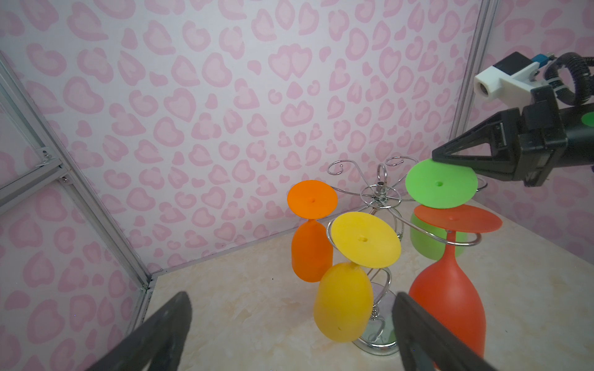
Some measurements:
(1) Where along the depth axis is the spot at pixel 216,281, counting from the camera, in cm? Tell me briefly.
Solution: Seen from the camera, the spot at pixel 216,281 lies at a depth of 62.3 cm.
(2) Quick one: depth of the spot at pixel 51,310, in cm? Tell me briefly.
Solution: In camera coordinates, the spot at pixel 51,310 has a depth of 41.9 cm.
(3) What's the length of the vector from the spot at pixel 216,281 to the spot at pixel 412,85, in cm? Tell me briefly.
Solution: From the spot at pixel 216,281 to the spot at pixel 412,85 it is 84.5 cm.
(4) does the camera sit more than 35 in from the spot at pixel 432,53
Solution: no
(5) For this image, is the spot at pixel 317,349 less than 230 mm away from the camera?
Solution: no
